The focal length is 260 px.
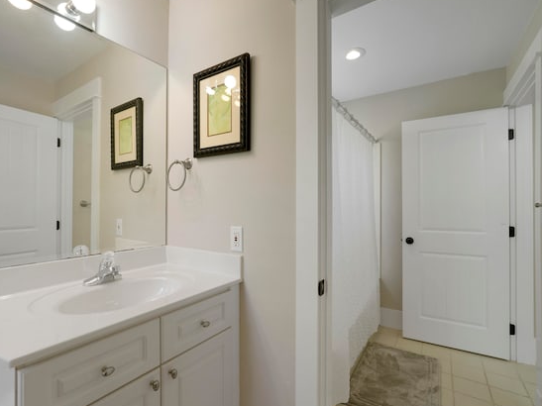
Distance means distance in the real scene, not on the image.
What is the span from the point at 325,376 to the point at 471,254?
1961mm

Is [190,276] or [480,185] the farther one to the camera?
[480,185]

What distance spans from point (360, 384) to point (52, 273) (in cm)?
196

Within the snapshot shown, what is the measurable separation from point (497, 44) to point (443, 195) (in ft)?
3.89

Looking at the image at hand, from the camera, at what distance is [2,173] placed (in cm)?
96

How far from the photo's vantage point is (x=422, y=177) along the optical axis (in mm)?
2432

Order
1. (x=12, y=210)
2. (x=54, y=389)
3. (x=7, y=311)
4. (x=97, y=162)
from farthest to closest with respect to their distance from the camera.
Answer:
1. (x=97, y=162)
2. (x=12, y=210)
3. (x=7, y=311)
4. (x=54, y=389)

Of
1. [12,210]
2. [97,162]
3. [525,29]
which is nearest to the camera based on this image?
[12,210]

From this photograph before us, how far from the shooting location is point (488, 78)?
232 centimetres

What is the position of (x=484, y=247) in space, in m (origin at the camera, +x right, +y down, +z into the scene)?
(1.78, 0.37, 2.20)

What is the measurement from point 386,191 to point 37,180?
109 inches

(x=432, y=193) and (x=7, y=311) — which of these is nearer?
(x=7, y=311)

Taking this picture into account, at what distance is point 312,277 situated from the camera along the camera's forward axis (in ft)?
3.20

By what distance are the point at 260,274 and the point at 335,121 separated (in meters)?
1.11

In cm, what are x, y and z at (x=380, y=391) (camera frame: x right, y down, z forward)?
(73, 126, 173)

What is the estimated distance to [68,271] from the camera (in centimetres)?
111

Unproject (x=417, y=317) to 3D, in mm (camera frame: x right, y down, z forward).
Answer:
(1361, 1066, 2427)

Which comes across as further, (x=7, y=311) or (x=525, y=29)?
(x=525, y=29)

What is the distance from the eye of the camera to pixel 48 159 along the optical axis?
1.08 m

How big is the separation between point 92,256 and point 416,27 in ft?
7.90

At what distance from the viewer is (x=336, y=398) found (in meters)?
1.47

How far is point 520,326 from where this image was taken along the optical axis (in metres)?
2.08

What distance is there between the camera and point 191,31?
141 cm
